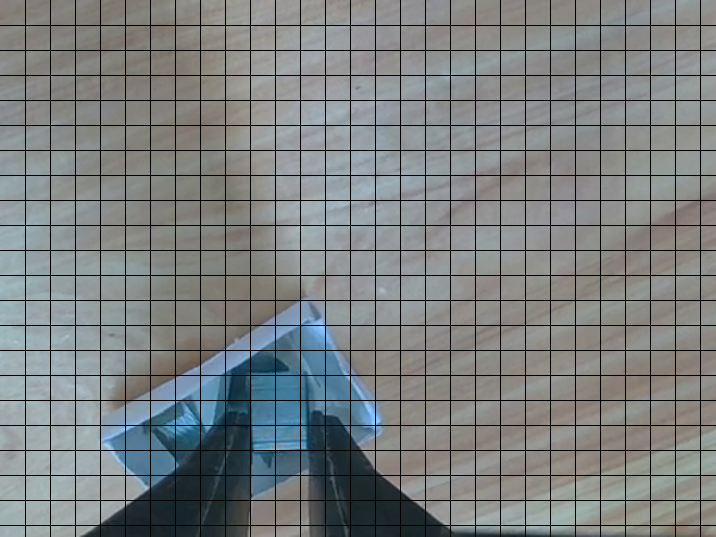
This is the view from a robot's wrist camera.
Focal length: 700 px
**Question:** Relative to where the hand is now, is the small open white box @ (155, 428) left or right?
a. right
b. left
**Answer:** b.

